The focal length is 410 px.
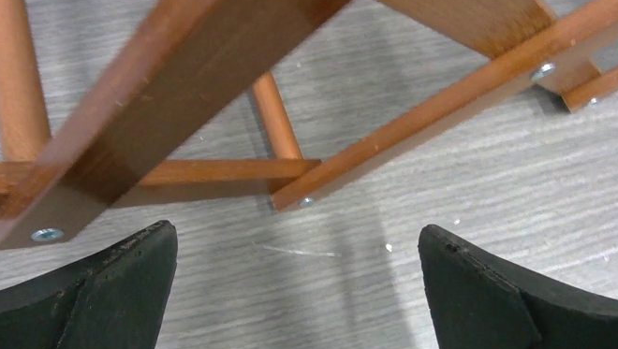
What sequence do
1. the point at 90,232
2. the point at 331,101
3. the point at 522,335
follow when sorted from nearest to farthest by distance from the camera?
1. the point at 522,335
2. the point at 90,232
3. the point at 331,101

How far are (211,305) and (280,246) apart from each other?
4.1 cm

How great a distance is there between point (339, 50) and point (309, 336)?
150 mm

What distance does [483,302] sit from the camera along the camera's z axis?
0.095m

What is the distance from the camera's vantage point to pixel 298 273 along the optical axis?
18.8 centimetres

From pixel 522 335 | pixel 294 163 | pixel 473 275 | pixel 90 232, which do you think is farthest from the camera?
pixel 90 232

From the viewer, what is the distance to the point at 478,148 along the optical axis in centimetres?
21.0

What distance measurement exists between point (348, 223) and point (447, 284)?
0.261 feet

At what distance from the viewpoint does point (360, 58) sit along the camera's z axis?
224mm

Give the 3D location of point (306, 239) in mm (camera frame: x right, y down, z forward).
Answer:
(-1, 31, 193)

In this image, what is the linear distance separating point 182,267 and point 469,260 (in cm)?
13.2

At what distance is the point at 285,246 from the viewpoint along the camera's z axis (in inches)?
7.54

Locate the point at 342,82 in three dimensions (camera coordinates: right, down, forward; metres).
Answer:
(0.018, -0.049, 0.219)

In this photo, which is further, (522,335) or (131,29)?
(131,29)

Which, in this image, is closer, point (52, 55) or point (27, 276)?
point (27, 276)

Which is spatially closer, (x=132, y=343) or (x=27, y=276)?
(x=132, y=343)

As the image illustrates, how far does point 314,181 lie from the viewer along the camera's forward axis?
0.527 feet

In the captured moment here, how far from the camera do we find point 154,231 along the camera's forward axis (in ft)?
0.436

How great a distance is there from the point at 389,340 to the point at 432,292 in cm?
5.7

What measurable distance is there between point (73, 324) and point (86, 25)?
19.6cm

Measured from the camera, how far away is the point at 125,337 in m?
0.106

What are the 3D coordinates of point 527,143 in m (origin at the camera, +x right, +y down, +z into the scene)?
(0.114, -0.016, 0.212)

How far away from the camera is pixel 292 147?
0.181 metres
